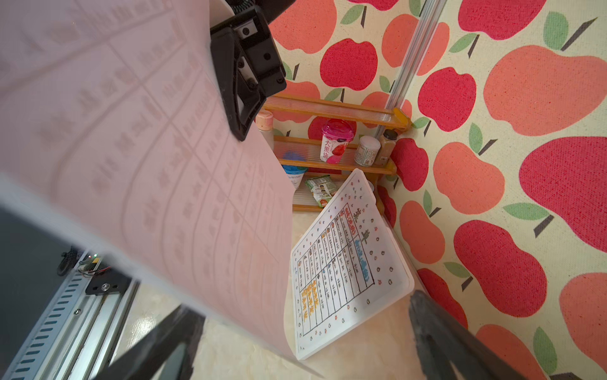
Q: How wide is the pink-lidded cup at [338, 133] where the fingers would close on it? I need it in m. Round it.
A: roughly 0.08 metres
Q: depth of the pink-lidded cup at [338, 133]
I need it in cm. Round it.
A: roughly 62 centimetres
